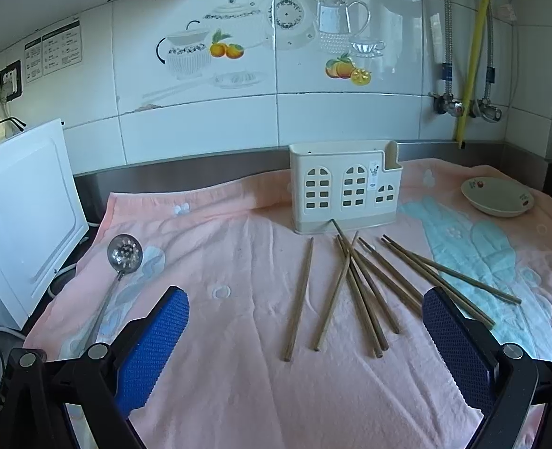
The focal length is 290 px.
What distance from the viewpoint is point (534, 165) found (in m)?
0.513

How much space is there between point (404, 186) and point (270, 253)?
36.1 centimetres

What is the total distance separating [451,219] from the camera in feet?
1.656

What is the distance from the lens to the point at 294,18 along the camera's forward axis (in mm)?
454

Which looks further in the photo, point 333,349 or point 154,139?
point 154,139

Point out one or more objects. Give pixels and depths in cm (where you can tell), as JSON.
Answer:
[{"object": "slotted metal spoon", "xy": [116, 275], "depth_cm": 41.4}, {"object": "small ceramic dish", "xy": [496, 197], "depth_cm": 53.7}, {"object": "white utensil holder", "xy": [343, 192], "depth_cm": 46.4}, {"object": "pink towel", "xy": [232, 374], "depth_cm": 26.9}, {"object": "white microwave", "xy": [5, 219]}]

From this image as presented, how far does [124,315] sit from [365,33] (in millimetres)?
645

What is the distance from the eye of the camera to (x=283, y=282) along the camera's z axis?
0.392m

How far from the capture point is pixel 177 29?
0.438 metres

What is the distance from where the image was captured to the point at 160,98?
501mm

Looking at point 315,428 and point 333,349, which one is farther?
point 333,349

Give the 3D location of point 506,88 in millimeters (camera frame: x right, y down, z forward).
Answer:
(629, -370, 546)

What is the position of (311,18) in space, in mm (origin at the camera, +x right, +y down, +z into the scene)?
(60, -396, 456)

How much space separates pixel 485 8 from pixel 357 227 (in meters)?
0.574

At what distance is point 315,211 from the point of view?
0.479m

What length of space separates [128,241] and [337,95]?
47.7cm

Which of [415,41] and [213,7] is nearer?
[213,7]

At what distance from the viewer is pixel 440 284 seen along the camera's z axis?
34.7 cm
